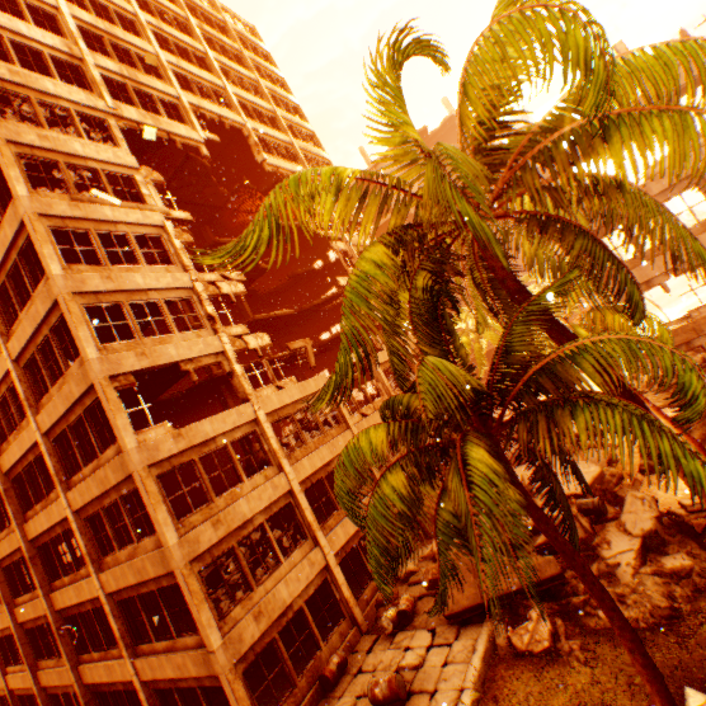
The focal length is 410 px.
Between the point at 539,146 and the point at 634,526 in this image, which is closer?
the point at 539,146

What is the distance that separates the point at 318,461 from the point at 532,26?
52.9ft

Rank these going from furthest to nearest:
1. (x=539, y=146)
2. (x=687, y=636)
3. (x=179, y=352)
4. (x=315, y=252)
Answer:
(x=315, y=252) > (x=179, y=352) > (x=687, y=636) > (x=539, y=146)

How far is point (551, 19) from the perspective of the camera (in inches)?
135

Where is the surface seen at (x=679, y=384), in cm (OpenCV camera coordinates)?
(293, 27, 369)

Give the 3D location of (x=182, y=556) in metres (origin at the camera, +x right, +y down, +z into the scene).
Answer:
(-4.90, 5.78, 11.83)

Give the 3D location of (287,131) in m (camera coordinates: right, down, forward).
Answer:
(-5.09, -17.16, 30.59)

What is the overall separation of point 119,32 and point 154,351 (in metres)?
18.9

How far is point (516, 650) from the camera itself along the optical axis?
10.9 m

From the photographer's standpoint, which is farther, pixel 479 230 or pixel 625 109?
pixel 625 109

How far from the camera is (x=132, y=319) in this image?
1406 centimetres

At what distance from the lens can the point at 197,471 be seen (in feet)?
44.2

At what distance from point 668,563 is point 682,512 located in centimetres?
146

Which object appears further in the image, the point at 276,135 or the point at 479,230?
the point at 276,135

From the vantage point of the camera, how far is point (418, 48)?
20.5ft

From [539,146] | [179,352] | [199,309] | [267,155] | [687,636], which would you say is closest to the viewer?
[539,146]

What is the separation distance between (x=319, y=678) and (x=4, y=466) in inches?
602

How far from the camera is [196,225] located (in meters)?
29.2

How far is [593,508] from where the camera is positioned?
14.5 metres

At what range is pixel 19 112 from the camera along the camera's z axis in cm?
1591

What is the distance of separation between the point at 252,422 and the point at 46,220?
9.86m

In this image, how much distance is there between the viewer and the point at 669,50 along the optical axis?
4.77 m

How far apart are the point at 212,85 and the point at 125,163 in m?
12.8
